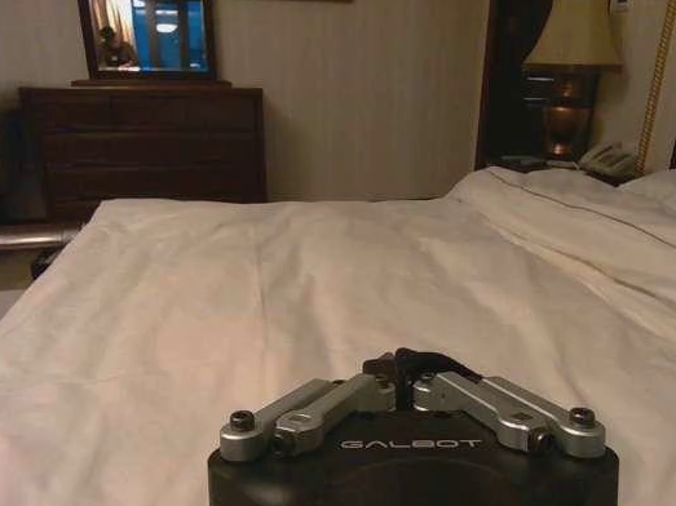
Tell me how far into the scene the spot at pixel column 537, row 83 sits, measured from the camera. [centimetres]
295 cm
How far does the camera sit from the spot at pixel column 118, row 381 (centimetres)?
65 cm
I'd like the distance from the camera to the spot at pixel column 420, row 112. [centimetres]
340 cm
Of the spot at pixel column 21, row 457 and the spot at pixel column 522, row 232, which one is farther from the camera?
The spot at pixel column 522, row 232
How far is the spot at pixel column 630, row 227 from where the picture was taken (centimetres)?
96 cm
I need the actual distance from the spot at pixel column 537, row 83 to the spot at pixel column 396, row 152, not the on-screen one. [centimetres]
99 cm
